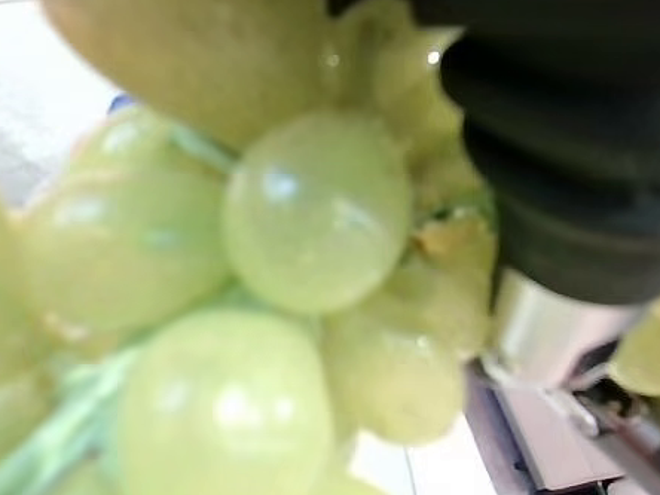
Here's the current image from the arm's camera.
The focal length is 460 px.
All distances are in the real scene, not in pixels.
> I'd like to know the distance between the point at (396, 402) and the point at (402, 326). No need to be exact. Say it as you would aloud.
eleven millimetres
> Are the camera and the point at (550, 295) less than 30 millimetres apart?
nope
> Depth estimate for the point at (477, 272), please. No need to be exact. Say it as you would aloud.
seventy-three millimetres
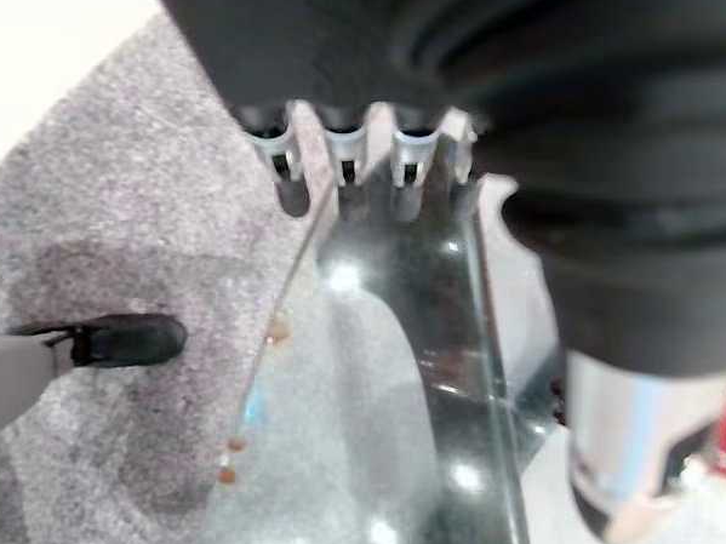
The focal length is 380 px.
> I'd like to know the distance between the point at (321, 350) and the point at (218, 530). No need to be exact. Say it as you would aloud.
one hundred twenty-eight millimetres
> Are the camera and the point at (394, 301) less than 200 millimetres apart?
nope
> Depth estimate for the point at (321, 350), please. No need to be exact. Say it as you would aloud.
two hundred sixty-nine millimetres
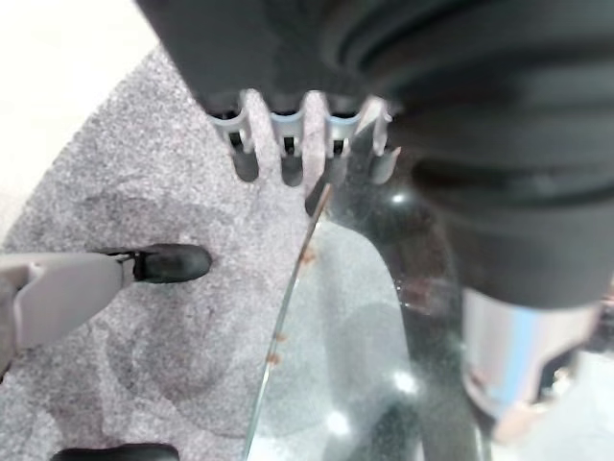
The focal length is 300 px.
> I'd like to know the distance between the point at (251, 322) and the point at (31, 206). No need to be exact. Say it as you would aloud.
four hundred thirty-nine millimetres
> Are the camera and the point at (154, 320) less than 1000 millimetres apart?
yep
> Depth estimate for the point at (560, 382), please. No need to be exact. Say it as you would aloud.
sixty-one millimetres
